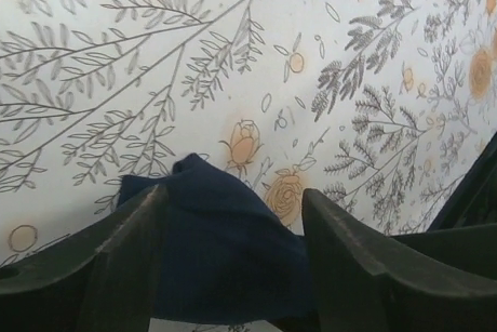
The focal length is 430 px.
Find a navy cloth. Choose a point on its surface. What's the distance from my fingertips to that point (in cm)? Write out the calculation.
Where the fingertips would meet: at (232, 198), depth ≈ 14.9 cm
Navy cloth: at (234, 266), depth ≈ 15.8 cm
Forward = object depth − fingertip depth = 15.8 − 14.9 = 0.9 cm
Right of the fingertips ≈ 0.1 cm
Down from the fingertips ≈ 2.7 cm
Total distance = √(forward² + right² + down²) = √(0.9² + 0.1² + 2.7²) = 2.8 cm
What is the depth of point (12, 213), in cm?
12.7
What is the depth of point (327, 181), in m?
0.22
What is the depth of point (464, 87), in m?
0.31
